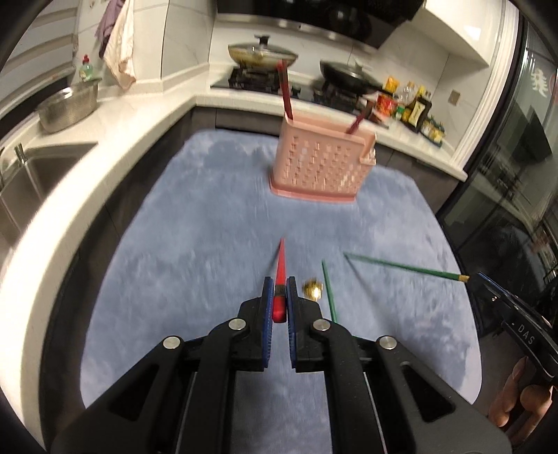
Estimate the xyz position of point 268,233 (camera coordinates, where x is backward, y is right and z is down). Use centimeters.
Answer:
(-34.1, -1.8, 1.1)

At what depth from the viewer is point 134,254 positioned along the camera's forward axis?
10.35 inches

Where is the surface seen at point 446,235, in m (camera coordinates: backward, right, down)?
(-1.018, 1.018, 0.055)

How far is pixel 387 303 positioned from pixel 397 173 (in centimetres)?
47.6

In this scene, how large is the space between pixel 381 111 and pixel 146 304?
1.32m

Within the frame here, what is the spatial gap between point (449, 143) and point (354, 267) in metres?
1.20

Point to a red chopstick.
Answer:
(280, 276)

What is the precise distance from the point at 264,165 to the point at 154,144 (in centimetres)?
28.2

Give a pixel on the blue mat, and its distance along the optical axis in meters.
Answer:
(209,227), 0.325 meters

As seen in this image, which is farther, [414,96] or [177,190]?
[414,96]

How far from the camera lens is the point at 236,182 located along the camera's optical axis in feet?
1.33

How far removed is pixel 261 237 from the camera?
0.33 m

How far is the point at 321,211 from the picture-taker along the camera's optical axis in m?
0.40

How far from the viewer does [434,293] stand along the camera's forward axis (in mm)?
324

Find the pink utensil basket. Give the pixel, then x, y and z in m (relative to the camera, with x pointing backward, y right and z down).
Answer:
(319, 162), at (-0.357, 0.069, -0.111)

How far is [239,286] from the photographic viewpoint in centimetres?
27.4

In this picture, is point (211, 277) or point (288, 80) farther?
point (288, 80)

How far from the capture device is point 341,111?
0.75 m

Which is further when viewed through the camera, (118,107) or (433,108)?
(433,108)

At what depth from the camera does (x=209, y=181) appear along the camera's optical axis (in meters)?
0.39
